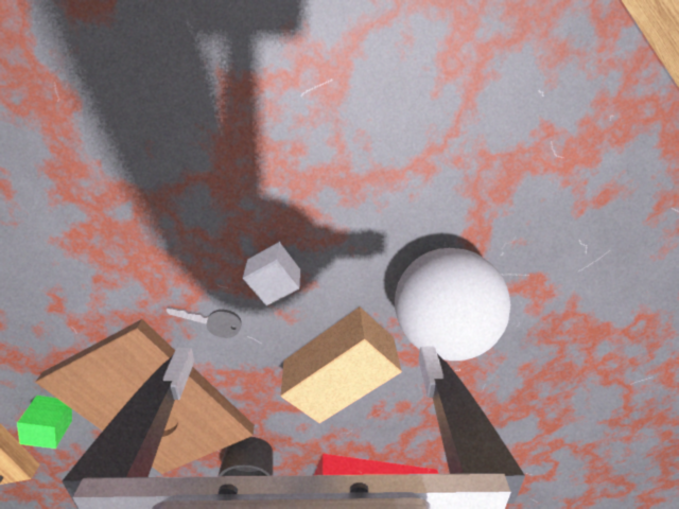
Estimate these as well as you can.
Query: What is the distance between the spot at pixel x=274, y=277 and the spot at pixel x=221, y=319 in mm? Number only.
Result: 71
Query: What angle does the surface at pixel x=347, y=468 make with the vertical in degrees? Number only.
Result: 0
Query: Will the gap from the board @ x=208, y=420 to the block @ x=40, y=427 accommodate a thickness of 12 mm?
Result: no
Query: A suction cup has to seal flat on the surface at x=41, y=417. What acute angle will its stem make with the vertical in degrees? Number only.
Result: 90
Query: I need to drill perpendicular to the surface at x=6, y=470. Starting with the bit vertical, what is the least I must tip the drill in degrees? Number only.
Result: 0
